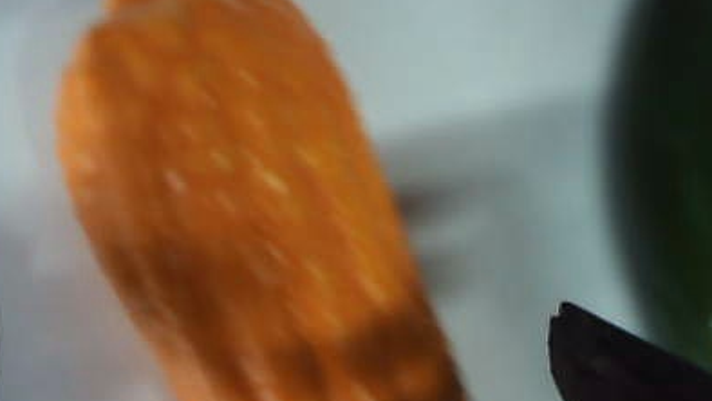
Is 2cm more than the distance from the fingertips to the corn seen at (264, 331)? yep
